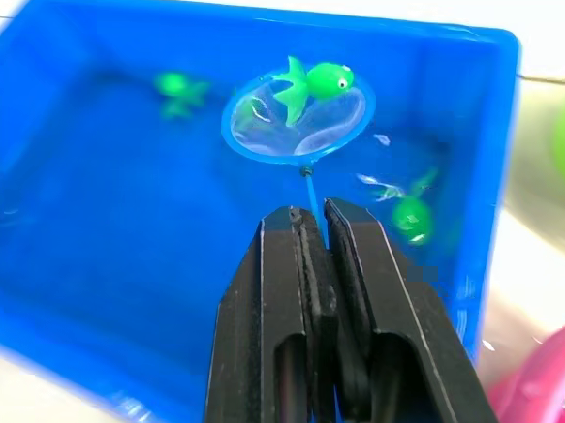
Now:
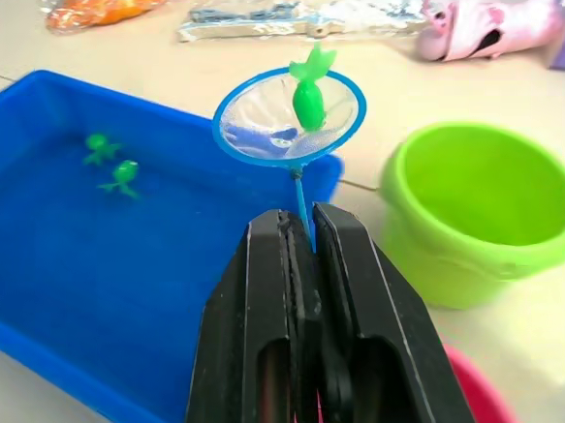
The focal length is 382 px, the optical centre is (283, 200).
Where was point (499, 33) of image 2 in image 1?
out of view
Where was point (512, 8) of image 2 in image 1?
out of view
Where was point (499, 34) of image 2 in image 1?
out of view
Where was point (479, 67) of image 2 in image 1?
out of view
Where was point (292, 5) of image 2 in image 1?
out of view
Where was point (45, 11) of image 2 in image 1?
out of view
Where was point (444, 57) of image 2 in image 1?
out of view
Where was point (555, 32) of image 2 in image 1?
out of view
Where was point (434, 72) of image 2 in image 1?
out of view
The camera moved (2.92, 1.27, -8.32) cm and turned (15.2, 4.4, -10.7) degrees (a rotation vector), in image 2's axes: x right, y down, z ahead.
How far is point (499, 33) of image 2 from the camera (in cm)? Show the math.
Same point in image 1: out of view, so can't triangulate
Estimated depth ≈ 47.1 cm
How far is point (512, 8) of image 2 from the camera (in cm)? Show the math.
Same point in image 1: out of view, so can't triangulate
Estimated depth ≈ 47.7 cm
